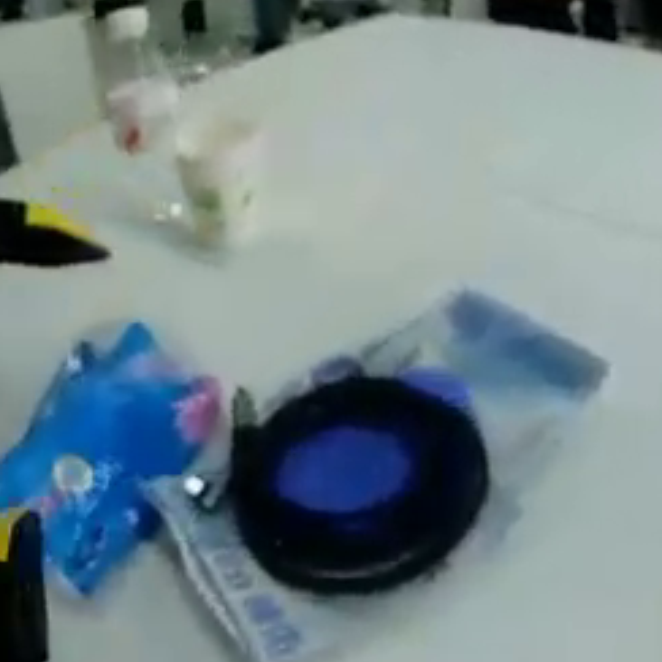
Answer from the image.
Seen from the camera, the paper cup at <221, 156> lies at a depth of 37.7 centimeters.
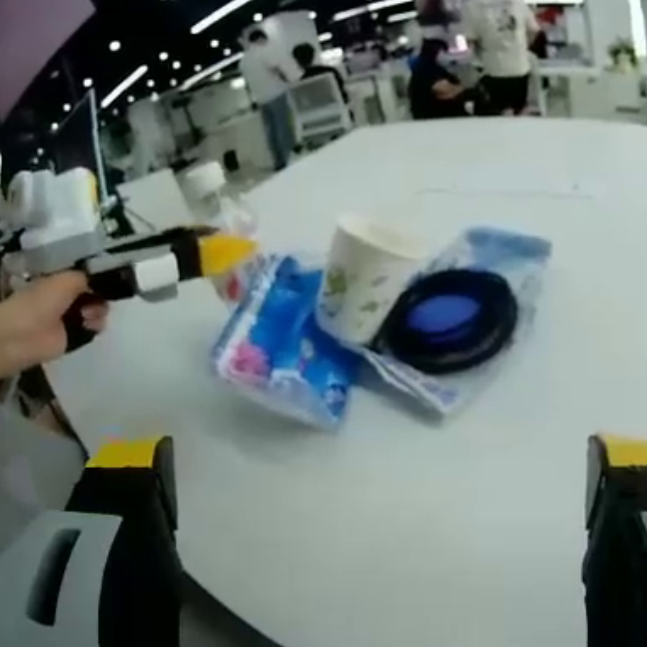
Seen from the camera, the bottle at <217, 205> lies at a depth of 26.3 centimeters.
